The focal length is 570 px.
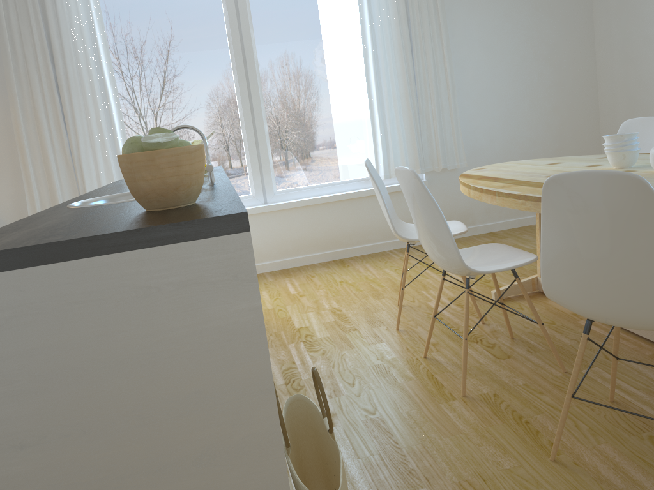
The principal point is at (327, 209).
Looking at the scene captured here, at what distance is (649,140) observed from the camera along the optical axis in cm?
348

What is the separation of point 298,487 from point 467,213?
153 inches

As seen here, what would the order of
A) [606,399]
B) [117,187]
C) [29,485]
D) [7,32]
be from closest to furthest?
[29,485] < [606,399] < [117,187] < [7,32]

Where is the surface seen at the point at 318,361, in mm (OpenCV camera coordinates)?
(-41, 727, 2700)

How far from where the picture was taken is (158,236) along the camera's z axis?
108 centimetres

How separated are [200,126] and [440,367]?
284 cm

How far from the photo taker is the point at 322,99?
183 inches

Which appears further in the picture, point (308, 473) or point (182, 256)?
point (308, 473)

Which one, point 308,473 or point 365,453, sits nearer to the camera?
point 308,473

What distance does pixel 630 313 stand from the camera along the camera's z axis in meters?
1.49

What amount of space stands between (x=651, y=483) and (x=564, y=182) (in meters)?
0.89

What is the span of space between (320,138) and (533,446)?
3.25 m

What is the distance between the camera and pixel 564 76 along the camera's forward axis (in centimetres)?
496

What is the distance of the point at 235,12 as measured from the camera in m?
4.40

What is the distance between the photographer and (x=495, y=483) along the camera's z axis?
1660 mm

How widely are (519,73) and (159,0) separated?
3.02 m

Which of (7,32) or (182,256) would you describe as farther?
(7,32)

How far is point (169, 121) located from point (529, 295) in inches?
115

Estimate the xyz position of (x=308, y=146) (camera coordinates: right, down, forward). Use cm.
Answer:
(-16, -52, 466)

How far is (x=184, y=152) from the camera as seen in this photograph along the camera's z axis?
1303 mm

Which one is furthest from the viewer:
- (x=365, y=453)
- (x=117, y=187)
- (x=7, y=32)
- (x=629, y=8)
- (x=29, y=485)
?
(x=629, y=8)

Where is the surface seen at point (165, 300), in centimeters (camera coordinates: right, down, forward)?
(-31, 18, 109)

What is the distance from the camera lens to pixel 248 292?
1.12 meters
